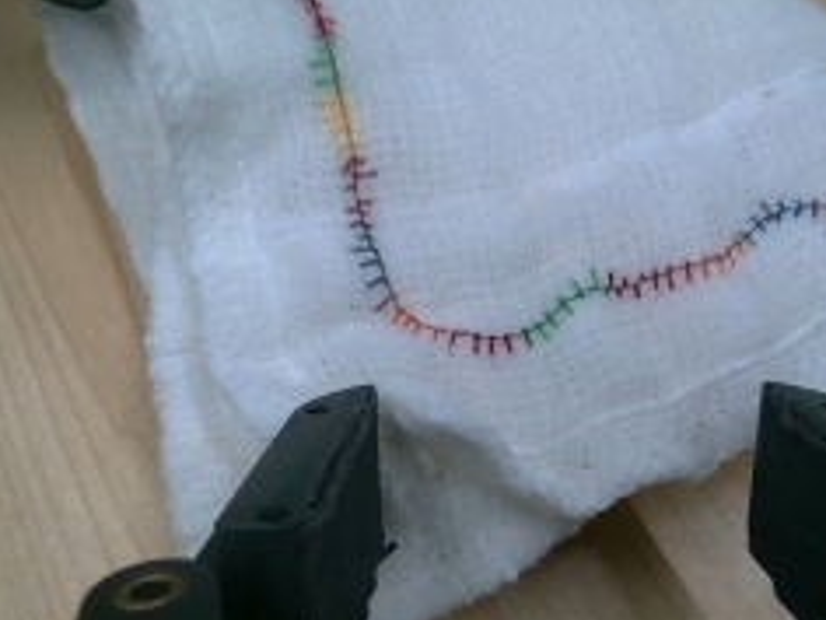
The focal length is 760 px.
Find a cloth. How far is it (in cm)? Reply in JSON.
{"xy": [533, 194], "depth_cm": 12.0}
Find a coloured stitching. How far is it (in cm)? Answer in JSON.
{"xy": [712, 264], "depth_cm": 11.8}
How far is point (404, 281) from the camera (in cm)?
11.5
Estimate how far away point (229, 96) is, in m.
0.115
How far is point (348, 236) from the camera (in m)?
0.116
